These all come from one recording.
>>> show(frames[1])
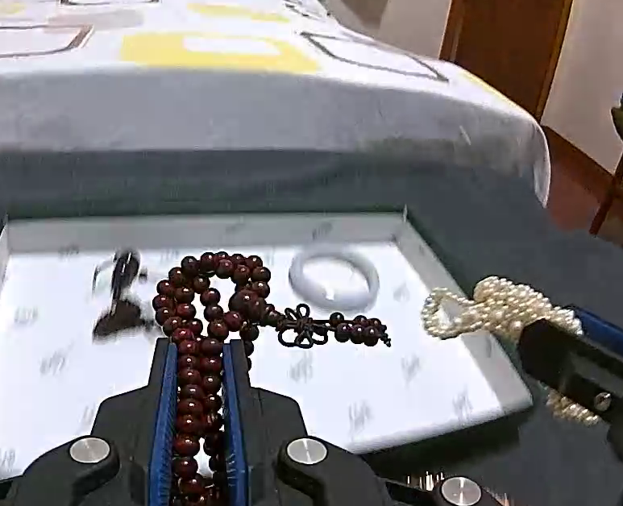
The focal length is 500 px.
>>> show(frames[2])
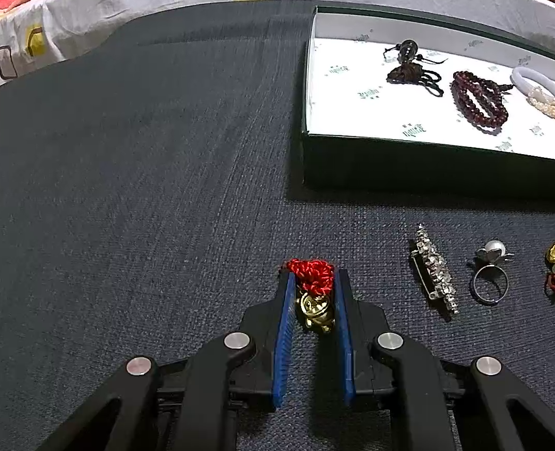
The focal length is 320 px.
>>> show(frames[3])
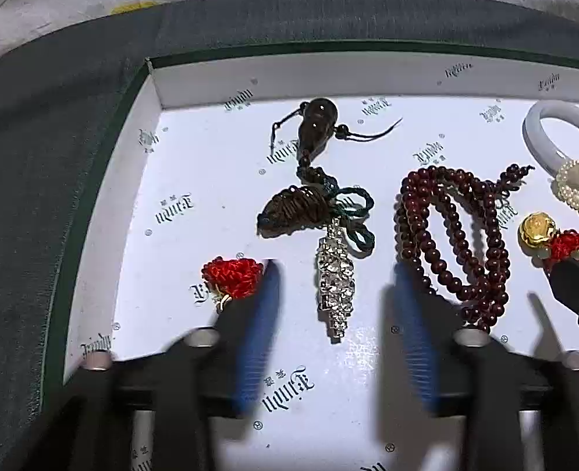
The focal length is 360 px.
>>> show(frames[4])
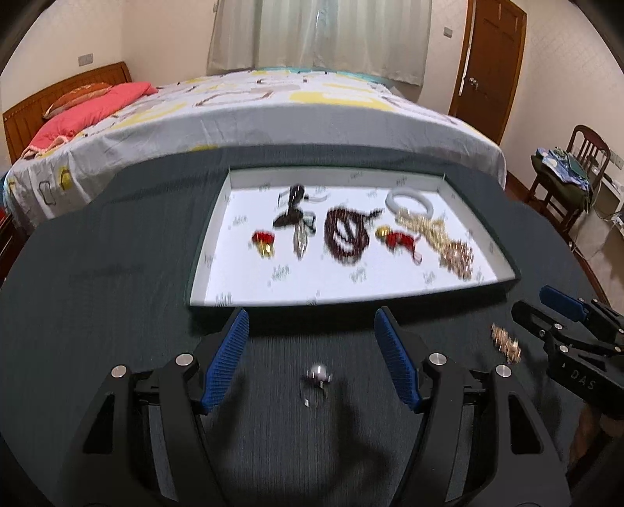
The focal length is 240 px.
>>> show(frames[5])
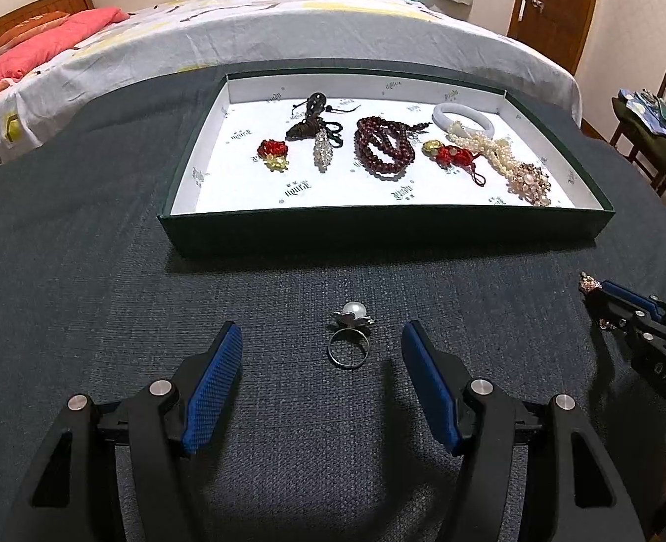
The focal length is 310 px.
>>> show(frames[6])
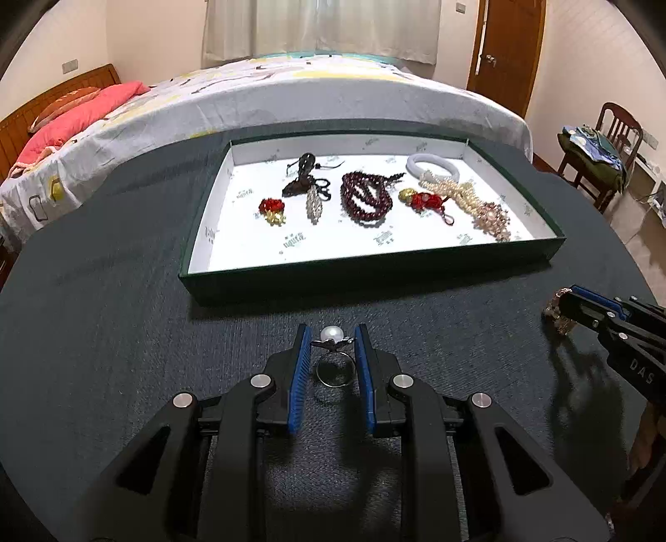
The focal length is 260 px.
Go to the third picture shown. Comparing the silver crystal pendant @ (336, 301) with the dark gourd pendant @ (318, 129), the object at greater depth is the dark gourd pendant.
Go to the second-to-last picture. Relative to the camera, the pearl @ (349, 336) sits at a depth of 0.141m.
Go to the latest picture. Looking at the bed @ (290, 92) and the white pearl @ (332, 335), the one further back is the bed.
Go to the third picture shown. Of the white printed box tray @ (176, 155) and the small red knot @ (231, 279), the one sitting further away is the white printed box tray.
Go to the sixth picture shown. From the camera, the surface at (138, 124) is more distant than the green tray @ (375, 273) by 0.227m.
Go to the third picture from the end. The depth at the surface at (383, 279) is 0.218m.
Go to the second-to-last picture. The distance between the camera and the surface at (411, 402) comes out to 0.125m.
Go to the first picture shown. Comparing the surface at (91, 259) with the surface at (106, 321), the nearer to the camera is the surface at (106, 321).
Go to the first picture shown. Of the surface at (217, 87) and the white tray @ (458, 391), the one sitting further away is the surface at (217, 87).
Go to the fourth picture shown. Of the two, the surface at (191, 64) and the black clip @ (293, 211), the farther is the surface at (191, 64).
